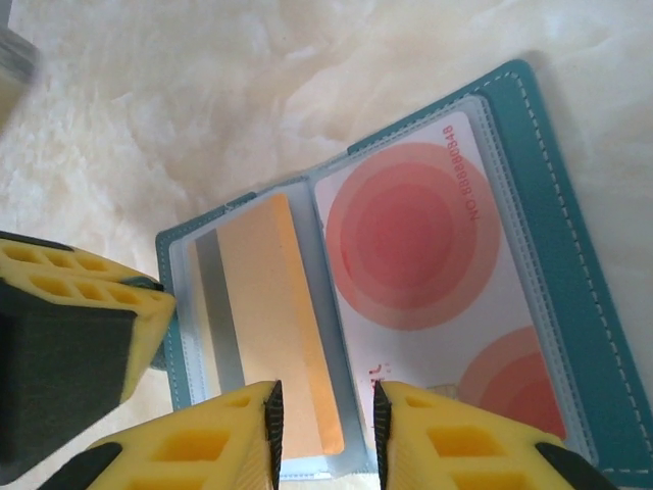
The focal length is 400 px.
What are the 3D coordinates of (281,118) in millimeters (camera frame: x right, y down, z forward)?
(-18, -52, 159)

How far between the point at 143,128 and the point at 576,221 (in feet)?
0.68

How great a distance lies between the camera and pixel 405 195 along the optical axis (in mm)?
120

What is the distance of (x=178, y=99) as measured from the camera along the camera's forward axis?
198mm

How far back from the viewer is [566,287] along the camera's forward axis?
99mm

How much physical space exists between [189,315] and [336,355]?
0.07m

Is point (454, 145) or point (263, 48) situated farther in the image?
point (263, 48)

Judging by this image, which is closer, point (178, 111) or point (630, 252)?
point (630, 252)

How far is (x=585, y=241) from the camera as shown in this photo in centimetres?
9.8

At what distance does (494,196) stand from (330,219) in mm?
51

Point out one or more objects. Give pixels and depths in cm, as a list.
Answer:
- tan striped card [281, 307]: 13.6 cm
- teal stitched folding card holder [531, 226]: 10.4 cm

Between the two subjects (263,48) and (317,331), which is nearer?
(317,331)

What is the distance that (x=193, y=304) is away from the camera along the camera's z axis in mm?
161

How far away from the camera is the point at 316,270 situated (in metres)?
0.13

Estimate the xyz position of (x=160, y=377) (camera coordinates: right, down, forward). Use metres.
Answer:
(-0.080, 0.062, 0.192)

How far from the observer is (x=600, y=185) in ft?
0.32

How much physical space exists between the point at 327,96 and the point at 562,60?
0.07 metres

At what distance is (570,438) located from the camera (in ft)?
0.32
